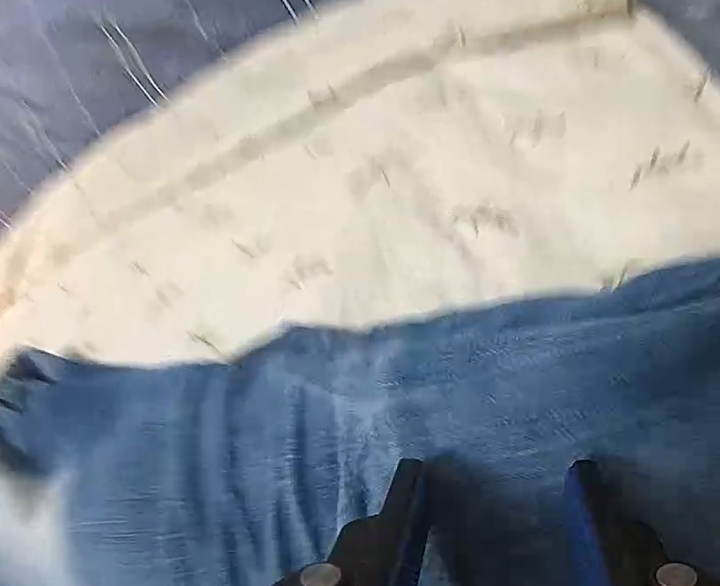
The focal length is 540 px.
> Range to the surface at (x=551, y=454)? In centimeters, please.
12.6 centimeters or so.
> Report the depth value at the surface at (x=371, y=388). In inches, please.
I'd estimate 6.4 inches.
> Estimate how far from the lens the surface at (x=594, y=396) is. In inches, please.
It's about 5.0 inches away.
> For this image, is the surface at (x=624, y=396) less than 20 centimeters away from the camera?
Yep
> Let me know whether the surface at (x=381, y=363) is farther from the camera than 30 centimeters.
Nope
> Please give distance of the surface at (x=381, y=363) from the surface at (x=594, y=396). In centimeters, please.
About 6.6 centimeters, straight-line.
